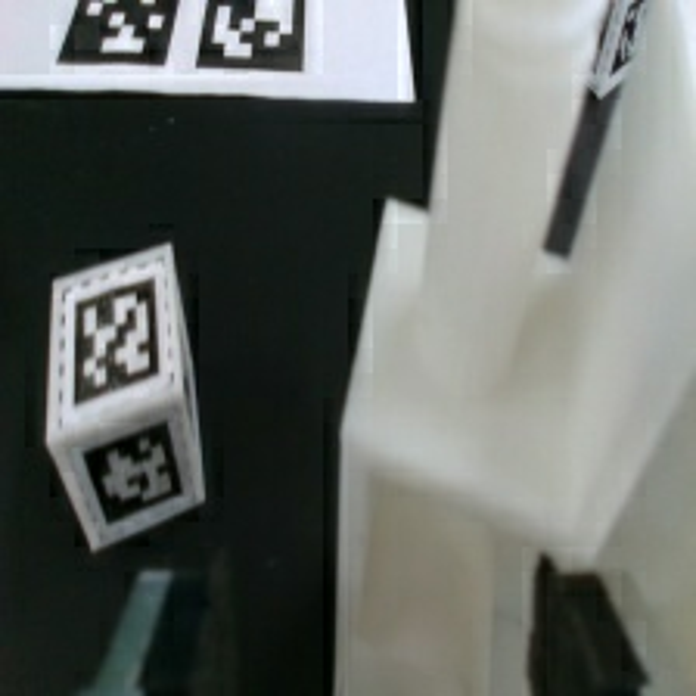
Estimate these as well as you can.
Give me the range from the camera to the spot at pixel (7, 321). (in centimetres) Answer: 16.3 cm
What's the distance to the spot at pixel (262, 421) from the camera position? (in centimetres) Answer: 15.2 cm
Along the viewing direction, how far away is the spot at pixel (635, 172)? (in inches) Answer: 2.4 in
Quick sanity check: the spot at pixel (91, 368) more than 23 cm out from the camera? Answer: no
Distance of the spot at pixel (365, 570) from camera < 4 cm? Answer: no
